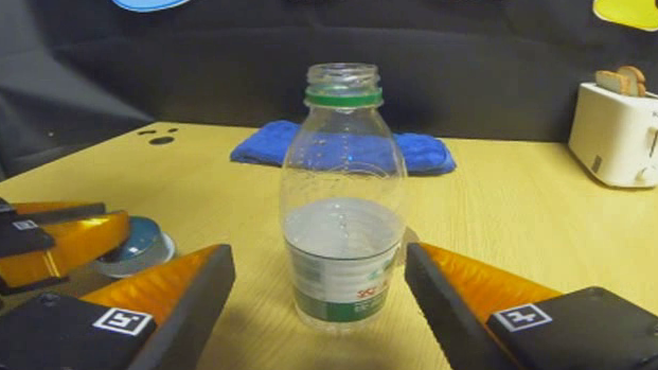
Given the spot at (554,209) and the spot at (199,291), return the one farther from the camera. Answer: spot at (554,209)
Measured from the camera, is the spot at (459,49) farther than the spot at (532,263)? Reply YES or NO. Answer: YES.
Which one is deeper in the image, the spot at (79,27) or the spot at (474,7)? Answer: spot at (79,27)
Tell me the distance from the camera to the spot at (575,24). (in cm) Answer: 45.8
